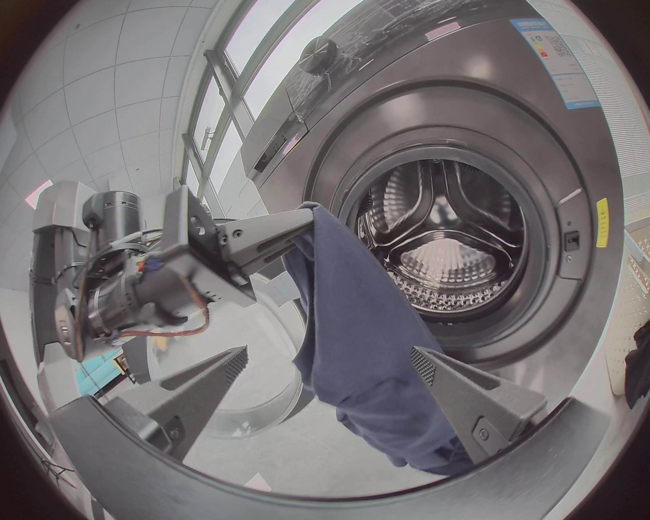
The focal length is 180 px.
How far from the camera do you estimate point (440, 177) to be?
0.367m

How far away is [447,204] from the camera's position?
38.6 centimetres

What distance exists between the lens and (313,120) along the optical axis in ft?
0.703

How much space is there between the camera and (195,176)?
2.397 m

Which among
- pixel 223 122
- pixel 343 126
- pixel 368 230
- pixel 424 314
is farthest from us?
pixel 223 122

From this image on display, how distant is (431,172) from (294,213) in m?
0.436

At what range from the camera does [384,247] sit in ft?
1.914

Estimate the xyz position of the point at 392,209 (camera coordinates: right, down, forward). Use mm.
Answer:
(208, -157, 510)

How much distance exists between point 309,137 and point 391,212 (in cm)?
36.6

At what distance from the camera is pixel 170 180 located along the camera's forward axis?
2.735 m

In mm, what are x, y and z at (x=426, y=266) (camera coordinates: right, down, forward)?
(305, 21, 487)

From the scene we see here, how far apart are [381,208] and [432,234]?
7.04 inches

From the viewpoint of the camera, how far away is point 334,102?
0.183 m

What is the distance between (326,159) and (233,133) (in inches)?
74.86

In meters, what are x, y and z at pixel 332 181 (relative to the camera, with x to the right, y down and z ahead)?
(0.012, -0.122, 0.258)

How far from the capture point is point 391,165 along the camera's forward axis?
0.631 ft

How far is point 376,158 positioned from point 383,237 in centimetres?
40.3

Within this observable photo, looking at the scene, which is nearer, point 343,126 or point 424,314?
point 343,126

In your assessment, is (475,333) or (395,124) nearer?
(395,124)

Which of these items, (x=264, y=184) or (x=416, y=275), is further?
(x=416, y=275)

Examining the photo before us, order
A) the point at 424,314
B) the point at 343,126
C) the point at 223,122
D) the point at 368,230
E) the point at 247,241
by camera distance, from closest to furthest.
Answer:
the point at 247,241 < the point at 343,126 < the point at 424,314 < the point at 368,230 < the point at 223,122

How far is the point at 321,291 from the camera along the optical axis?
116 mm

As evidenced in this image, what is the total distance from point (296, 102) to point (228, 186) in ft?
7.198
